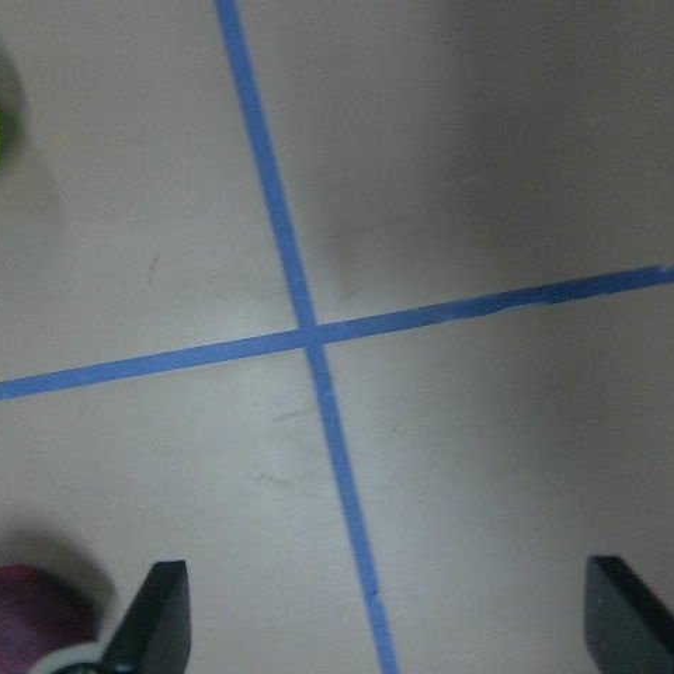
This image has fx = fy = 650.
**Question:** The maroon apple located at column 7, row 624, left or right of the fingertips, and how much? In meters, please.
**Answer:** Estimate: 0.176 meters left.

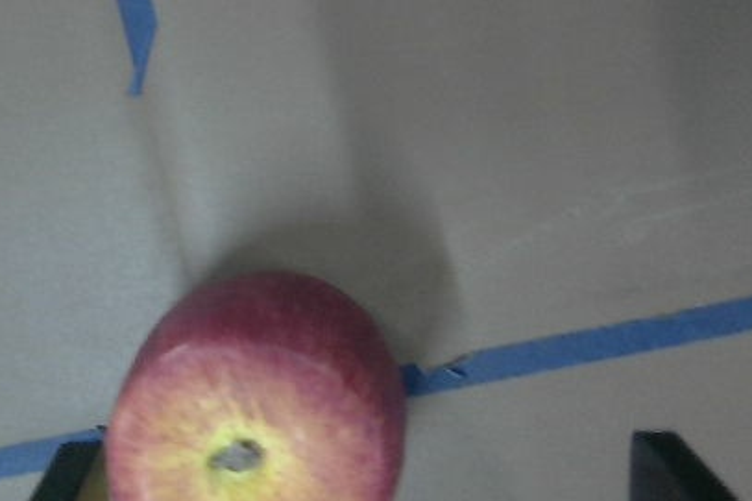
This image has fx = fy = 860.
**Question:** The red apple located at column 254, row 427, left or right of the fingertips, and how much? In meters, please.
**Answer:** Estimate: 0.022 meters left.

